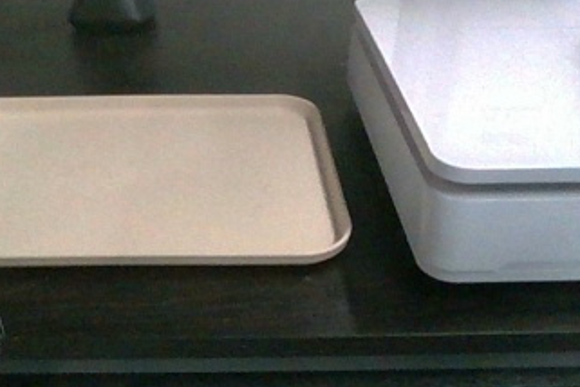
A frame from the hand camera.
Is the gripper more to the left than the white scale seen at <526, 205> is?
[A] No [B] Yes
B
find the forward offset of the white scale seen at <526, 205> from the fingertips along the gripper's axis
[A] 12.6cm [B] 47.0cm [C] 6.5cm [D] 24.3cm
D
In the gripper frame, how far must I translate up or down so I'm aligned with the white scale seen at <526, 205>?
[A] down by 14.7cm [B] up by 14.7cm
A
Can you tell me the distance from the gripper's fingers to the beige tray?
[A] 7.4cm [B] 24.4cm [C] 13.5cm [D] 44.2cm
D
